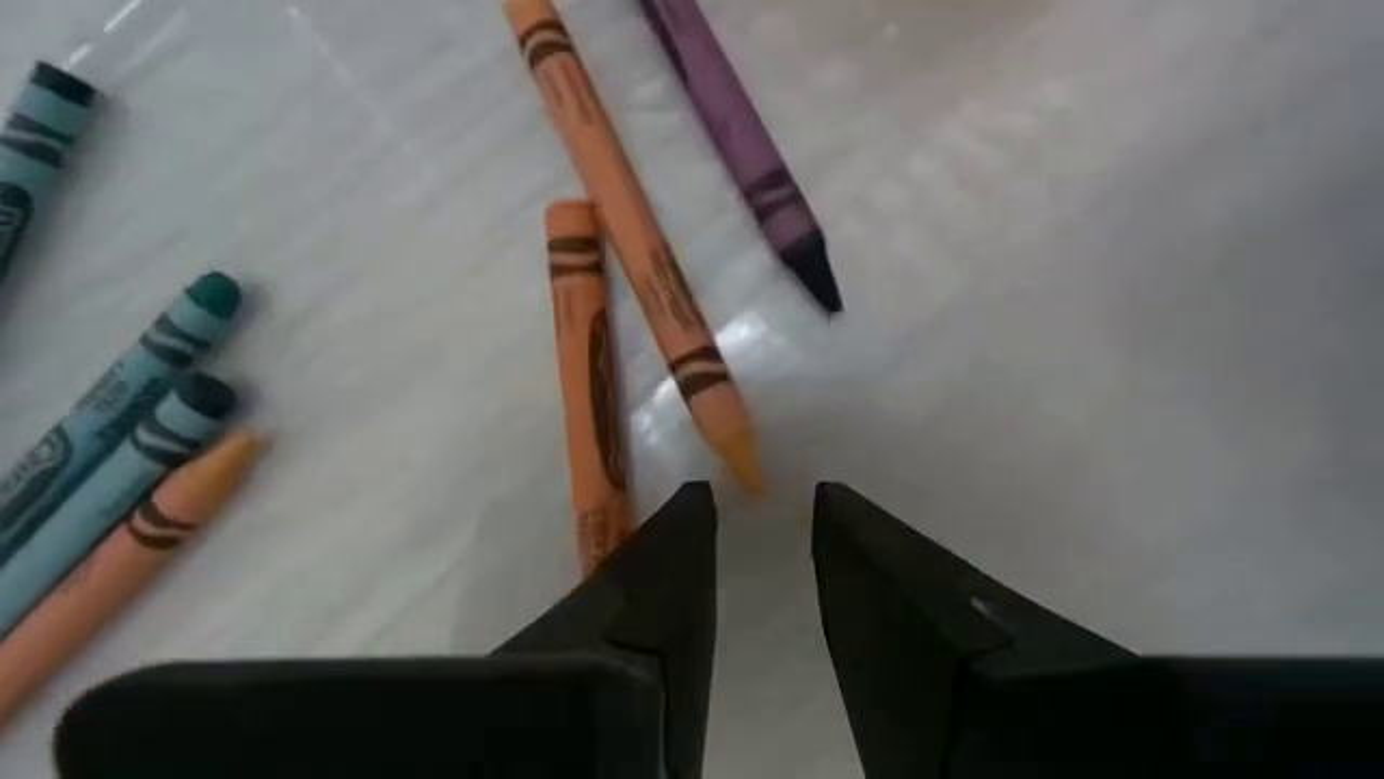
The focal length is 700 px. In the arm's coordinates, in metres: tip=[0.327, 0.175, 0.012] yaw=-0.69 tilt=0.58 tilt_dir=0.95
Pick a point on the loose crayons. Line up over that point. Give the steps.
Loose crayons: at (628, 239)
Where the gripper would land: (763, 517)
Gap right in the picture ≈ -0.020 m
Gap up in the picture ≈ 0.043 m
Picture right, in the arm's axes = (cos(yaw), sin(yaw)) = (cos(-0.69), sin(-0.69)) = (0.771, -0.637)
Picture up, in the arm's axes = (-sin(yaw), cos(yaw)) = (0.637, 0.771)
Move = gap right × picture right + gap up × picture up = -0.020 × (0.771, -0.637) + 0.043 × (0.637, 0.771) = (0.012, 0.046) m
Goal = tip + move = (0.327, 0.175) + (0.012, 0.046) = (0.339, 0.221) m
Distance to move = √(0.012² + 0.046²) = 0.048 m
Lined up already (within 0.02 m)? 0.048 ≥ 0.02, so no
